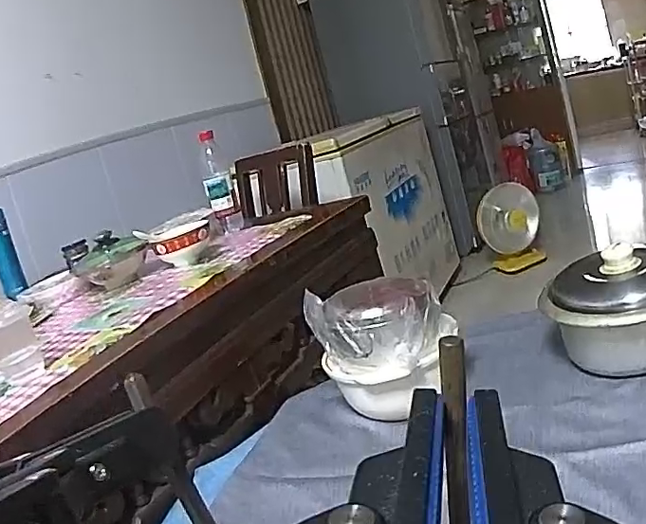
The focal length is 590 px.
From the viewpoint of this photo, the spot at pixel (323, 113) is 3.23 metres away.
Between the spot at pixel (606, 86) and the spot at pixel (232, 105), the one that lies farther from the camera is the spot at pixel (606, 86).
Measured from the camera, the spot at pixel (449, 323) is 0.74 metres away.
From where the picture was taken, the spot at pixel (232, 83) is about 2.58 metres away.
The z-distance from the camera to the spot at pixel (425, 203) is 2.67 metres.
The camera sees the spot at pixel (257, 262) at a depth of 0.89 metres.
